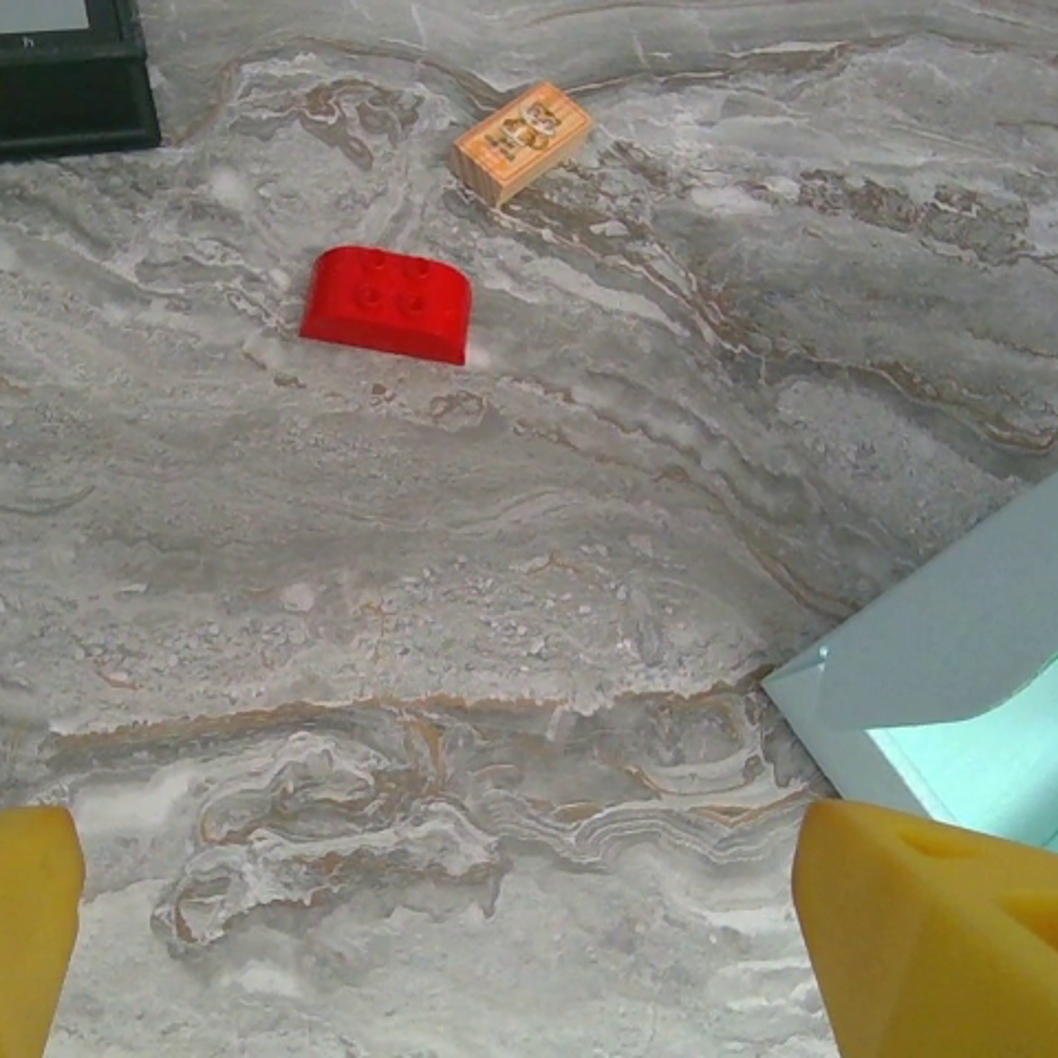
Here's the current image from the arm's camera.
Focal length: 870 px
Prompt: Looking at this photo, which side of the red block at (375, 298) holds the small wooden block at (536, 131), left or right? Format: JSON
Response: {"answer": "right"}

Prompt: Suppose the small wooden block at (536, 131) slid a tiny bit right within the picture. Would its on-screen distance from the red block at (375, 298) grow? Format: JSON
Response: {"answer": "yes"}

